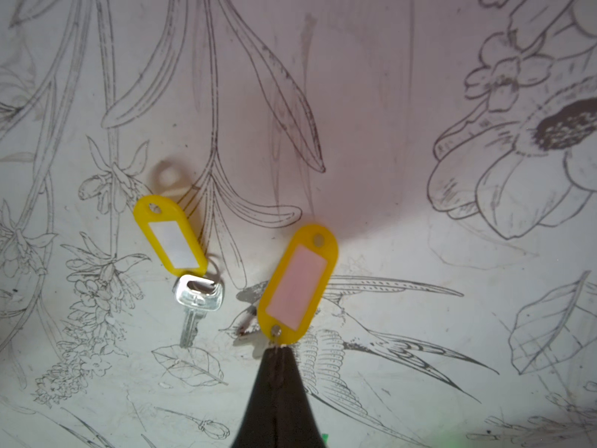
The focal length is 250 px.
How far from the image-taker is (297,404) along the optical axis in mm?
68

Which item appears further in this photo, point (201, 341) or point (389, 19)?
point (201, 341)

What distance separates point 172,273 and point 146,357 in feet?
0.228

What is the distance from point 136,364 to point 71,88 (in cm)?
15.0

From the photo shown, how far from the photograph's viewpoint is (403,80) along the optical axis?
94mm

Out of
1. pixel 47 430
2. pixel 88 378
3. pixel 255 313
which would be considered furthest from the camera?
pixel 47 430

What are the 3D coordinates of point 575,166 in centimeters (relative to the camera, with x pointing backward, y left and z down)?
(-10.5, -10.5, -2.0)

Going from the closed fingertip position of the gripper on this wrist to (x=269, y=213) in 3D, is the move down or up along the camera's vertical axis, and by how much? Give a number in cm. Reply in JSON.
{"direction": "up", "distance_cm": 5.4}

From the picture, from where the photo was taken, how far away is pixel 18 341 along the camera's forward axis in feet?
0.500

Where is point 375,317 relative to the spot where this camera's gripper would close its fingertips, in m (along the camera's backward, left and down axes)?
(-0.039, -0.047, -0.004)

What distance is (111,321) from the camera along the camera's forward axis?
142mm

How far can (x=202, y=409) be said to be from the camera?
16.9 cm

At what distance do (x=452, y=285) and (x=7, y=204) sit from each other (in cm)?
22.3

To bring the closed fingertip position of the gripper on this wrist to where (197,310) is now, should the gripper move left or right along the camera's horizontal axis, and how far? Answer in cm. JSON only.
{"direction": "left", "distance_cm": 4.8}

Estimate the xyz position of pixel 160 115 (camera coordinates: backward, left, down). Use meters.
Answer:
(-0.099, 0.057, -0.042)

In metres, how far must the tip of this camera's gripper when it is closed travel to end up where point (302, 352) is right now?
0.055

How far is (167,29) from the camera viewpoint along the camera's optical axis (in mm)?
88

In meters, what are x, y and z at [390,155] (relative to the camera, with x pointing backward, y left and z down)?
(-0.104, -0.036, -0.026)

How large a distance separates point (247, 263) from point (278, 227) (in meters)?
0.025

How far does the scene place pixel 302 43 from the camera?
9.0 cm

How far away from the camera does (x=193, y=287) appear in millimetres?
127

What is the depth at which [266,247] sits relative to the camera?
0.395 feet

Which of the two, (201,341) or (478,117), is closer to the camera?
(478,117)

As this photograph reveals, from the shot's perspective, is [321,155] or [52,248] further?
[52,248]

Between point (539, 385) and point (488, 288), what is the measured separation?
71 millimetres

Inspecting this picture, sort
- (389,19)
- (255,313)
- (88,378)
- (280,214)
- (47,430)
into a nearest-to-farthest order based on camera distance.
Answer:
(389,19), (280,214), (255,313), (88,378), (47,430)
